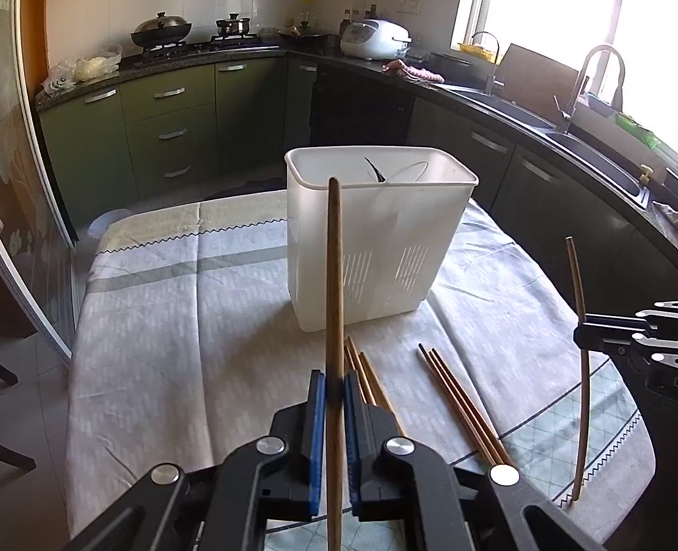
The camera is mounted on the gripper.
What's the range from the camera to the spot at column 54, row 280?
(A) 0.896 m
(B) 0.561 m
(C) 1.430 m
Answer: A
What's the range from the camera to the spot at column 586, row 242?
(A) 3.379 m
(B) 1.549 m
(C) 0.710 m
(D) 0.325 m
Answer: C
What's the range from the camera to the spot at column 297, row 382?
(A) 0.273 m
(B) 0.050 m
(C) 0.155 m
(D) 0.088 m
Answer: A
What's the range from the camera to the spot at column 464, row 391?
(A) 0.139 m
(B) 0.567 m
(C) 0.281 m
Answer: C
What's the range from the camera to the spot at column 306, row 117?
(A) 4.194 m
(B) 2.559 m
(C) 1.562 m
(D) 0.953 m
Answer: C
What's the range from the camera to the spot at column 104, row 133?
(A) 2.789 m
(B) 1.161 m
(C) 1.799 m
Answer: B
